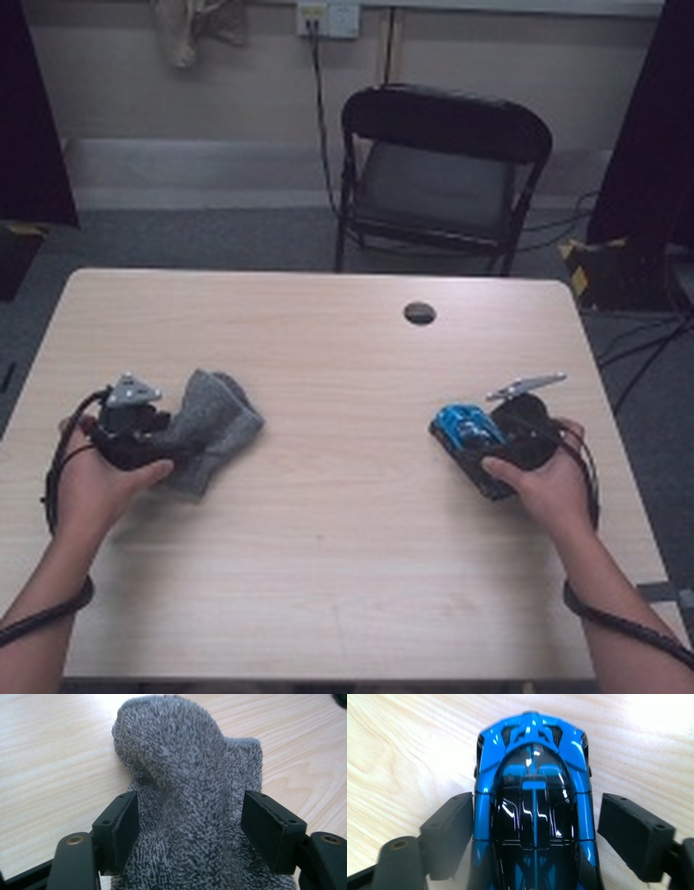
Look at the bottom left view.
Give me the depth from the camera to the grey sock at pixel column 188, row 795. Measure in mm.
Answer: 95 mm
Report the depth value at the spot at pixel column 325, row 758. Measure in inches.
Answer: 7.8 in
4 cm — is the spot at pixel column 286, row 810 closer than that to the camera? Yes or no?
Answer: No
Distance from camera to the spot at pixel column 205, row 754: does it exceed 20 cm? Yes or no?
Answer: No
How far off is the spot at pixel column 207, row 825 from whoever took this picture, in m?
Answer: 0.090 m
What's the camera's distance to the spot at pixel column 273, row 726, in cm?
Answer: 22.0 cm
